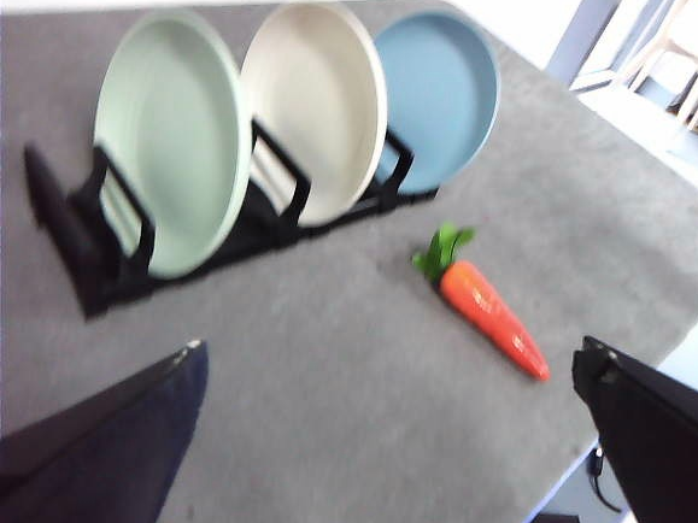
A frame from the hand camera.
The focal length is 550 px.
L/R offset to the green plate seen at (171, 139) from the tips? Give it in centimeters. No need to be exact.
The sideways correction needed to align the end effector with the green plate seen at (171, 139) is 19 centimeters to the left.

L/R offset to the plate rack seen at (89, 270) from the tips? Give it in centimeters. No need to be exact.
The sideways correction needed to align the end effector with the plate rack seen at (89, 270) is 22 centimeters to the left.

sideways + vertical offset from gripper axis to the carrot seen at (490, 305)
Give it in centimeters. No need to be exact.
To line the gripper up with the carrot seen at (490, 305) in its own frame, it should move 9 centimeters to the right and 17 centimeters down.

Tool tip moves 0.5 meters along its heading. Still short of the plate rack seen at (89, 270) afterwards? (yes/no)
No

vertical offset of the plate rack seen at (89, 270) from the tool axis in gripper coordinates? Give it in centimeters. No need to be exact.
For the arm to point straight at the plate rack seen at (89, 270), its up/down shift in the tool frame is 9 centimeters down.

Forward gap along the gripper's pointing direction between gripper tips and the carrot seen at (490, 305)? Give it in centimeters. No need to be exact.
Projected onto the approach axis, the distance from the fingertips to the carrot seen at (490, 305) comes to 37 centimeters.

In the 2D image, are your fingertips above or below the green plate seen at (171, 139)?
The fingertips appear below the green plate seen at (171, 139) in the 2D image.

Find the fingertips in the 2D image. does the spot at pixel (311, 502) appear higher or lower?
In the 2D image, the spot at pixel (311, 502) appears lower than the fingertips.

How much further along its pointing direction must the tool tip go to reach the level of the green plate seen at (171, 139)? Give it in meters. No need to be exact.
The approach-axis offset between the TCP and the green plate seen at (171, 139) is 0.35 meters.

